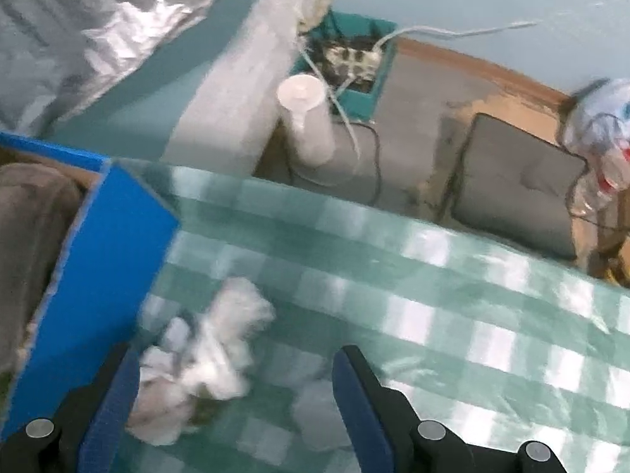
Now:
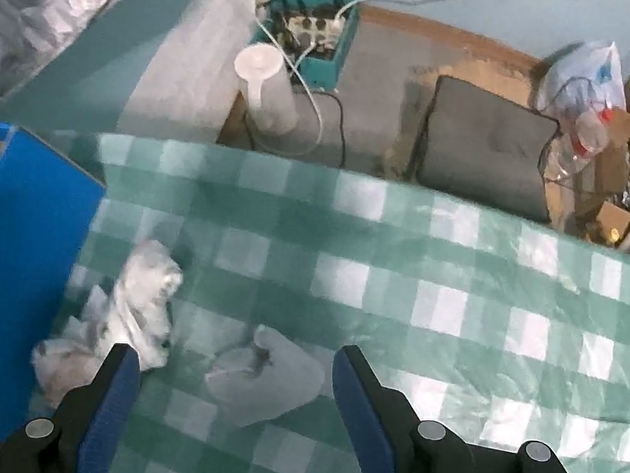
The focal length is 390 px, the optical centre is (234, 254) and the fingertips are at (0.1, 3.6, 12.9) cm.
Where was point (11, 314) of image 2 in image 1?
[90, 341]
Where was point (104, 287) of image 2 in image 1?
[185, 318]
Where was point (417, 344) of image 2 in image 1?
[471, 377]
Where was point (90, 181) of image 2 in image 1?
[167, 213]
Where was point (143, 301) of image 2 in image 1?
[231, 335]
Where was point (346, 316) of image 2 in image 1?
[411, 352]
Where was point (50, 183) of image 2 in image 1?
[134, 214]
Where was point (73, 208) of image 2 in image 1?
[151, 239]
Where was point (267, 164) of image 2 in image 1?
[345, 210]
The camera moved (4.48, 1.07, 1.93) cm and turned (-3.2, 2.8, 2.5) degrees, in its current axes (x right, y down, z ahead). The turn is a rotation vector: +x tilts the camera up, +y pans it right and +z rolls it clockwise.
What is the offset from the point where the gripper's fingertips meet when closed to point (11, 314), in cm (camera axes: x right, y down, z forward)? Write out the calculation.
In image 1: (90, 341)
Lens distortion: too large to triangulate
Depth by eye ≈ 24.9 cm
Right of the camera ≈ -16.3 cm
Down from the camera ≈ 4.4 cm
From the fingertips = (right, down, depth) - fingertips = (-16.3, 4.4, 24.9) - (0.1, 3.6, 12.9) = (-16.4, 0.8, 12.0) cm
Between the fingers? no
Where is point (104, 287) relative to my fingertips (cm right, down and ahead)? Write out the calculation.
In image 1: (185, 318)
Lens distortion: too large to triangulate
Depth by eye ≈ 29.3 cm
Right of the camera ≈ -10.2 cm
Down from the camera ≈ 2.6 cm
From the fingertips = (right, down, depth) - fingertips = (-10.2, 2.6, 29.3) - (0.1, 3.6, 12.9) = (-10.3, -1.0, 16.4) cm
Between the fingers? no
